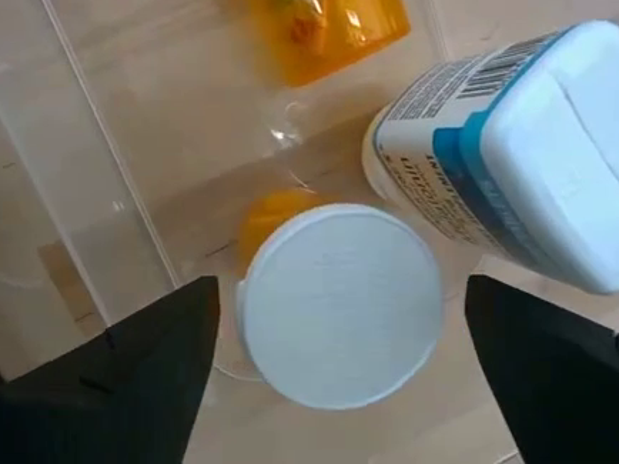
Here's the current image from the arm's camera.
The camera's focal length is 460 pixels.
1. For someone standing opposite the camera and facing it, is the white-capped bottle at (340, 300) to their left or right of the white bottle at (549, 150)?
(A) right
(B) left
(A) right
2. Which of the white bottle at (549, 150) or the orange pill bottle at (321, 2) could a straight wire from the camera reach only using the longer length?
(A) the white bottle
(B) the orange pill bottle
(B) the orange pill bottle
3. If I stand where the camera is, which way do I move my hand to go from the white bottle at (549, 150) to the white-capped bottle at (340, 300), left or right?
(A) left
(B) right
(A) left
